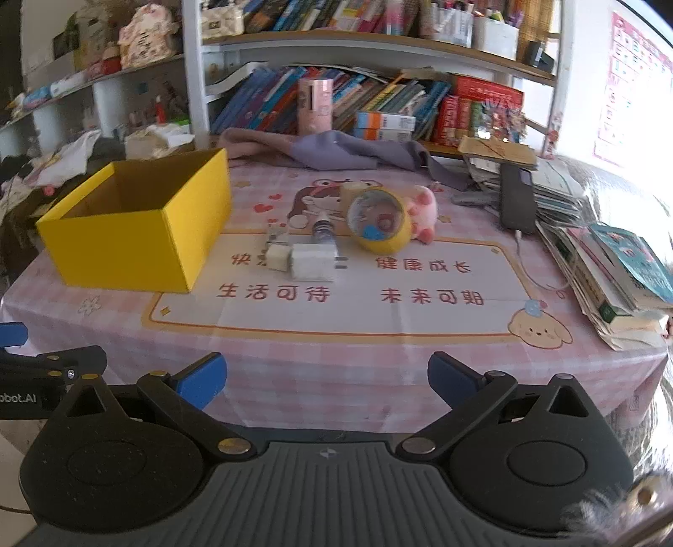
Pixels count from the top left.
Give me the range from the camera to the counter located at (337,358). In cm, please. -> About 30.6 cm.
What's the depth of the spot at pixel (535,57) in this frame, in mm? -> It's about 494 mm away.
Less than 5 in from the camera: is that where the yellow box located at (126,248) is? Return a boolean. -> False
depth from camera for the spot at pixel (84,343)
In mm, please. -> It's about 332 mm away.
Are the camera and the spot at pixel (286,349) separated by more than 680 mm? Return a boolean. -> False
